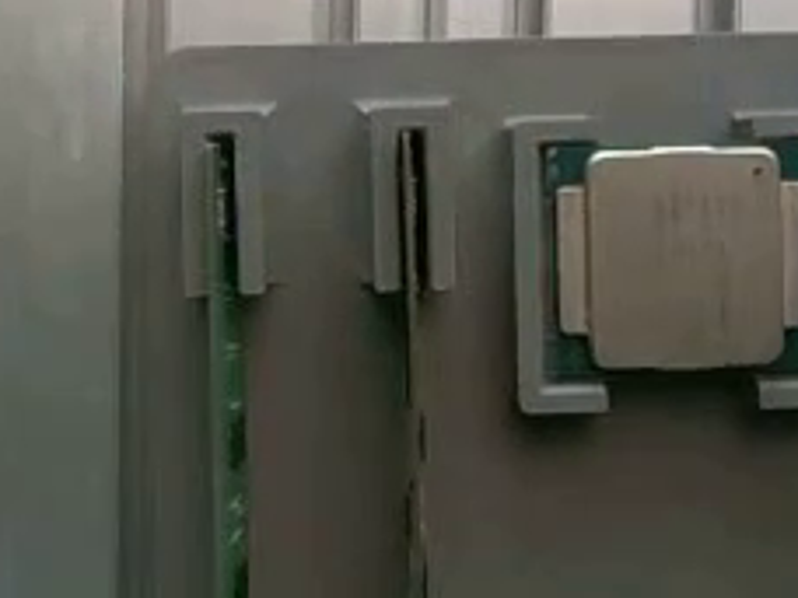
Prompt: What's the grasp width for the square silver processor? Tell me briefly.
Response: For the square silver processor, the width is 1.5in.

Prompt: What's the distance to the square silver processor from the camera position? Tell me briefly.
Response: The square silver processor sits 10.5in from the camera.

